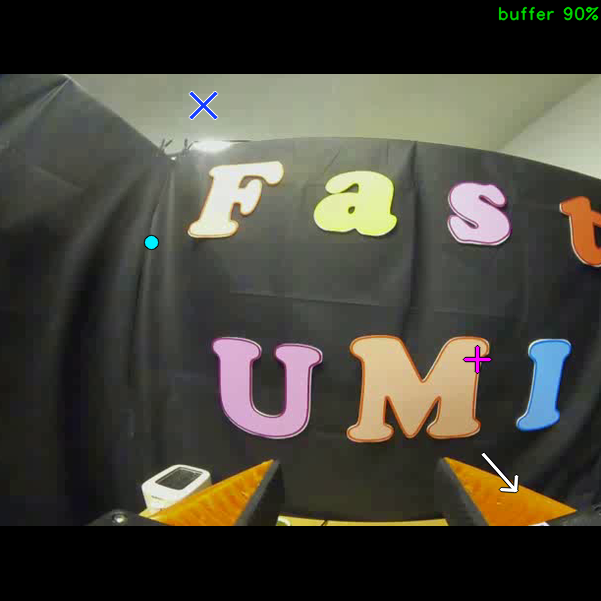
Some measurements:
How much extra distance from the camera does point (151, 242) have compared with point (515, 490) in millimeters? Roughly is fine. 833 mm.
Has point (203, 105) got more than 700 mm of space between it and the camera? Yes.
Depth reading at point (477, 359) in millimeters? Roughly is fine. 627 mm.
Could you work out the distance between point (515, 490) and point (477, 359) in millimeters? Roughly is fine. 638 mm.
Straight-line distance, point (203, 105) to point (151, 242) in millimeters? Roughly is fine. 1248 mm.
